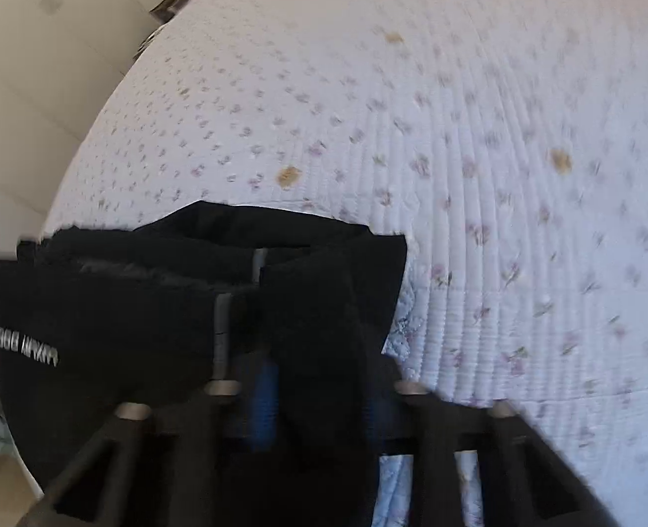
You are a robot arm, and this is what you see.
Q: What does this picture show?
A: The picture shows a gripper positioned over black folded fabric lying on a pale, floral quilted cover.
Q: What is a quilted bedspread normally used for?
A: It is normally used to cover a bed, providing warmth and protecting the bedding beneath.
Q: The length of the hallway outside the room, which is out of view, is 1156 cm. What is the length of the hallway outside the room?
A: 1156 cm.
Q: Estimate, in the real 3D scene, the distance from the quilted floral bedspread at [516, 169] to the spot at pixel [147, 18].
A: 245.3 centimeters.
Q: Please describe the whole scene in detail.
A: A pale quilted cover with a small floral print and a few yellowish-brown spots fills much of the view. A bundle of black fabric with some white lettering lies on it towards the left, and the dark jaws of a gripper extend in from the bottom edge. A plain, light-coloured surface is visible in the upper left corner.
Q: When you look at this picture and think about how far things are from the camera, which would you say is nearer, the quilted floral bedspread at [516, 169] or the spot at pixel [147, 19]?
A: The quilted floral bedspread at [516, 169].
